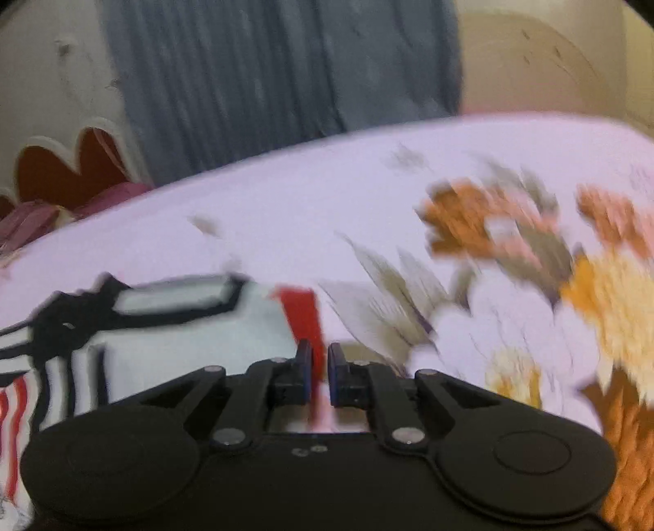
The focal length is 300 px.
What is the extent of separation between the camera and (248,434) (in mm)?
57

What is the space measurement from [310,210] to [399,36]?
1.273 metres

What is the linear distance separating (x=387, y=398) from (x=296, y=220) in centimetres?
20.4

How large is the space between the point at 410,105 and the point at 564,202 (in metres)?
1.220

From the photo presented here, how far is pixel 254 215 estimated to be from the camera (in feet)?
0.910

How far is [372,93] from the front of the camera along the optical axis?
114.7 cm

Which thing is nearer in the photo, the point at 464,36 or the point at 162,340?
the point at 162,340

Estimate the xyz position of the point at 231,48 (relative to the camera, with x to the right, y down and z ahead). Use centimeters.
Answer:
(-39.8, -98.7, 99.1)

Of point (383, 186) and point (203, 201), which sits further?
point (203, 201)

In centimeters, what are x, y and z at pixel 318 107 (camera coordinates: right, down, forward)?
(-2.2, -75.0, 119.5)

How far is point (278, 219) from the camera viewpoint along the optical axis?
264 millimetres

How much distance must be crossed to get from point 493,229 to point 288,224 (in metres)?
0.167

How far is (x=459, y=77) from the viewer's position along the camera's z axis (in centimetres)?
107.0

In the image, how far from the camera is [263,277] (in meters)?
0.207

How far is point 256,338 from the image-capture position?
0.531 ft

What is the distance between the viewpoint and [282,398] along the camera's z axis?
3.60 inches

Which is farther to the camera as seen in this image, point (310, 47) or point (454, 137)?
point (310, 47)

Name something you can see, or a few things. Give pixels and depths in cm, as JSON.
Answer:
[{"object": "sheet", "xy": [286, 225], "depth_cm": 25.4}]
